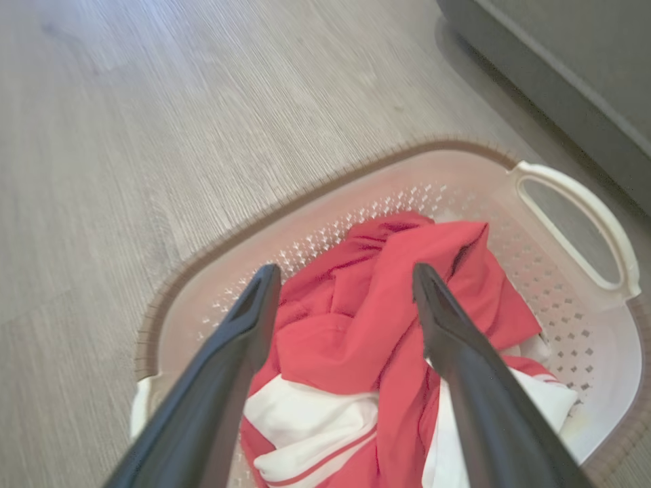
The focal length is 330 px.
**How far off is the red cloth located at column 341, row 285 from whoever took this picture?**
10.9 inches

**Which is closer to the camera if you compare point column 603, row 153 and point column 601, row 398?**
point column 601, row 398

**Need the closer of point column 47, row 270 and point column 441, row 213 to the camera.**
point column 441, row 213

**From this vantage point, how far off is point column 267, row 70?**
19.2 inches

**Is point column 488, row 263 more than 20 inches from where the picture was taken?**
no

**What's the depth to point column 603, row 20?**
9.7 inches

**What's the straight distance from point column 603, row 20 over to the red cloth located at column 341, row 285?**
12.6 inches

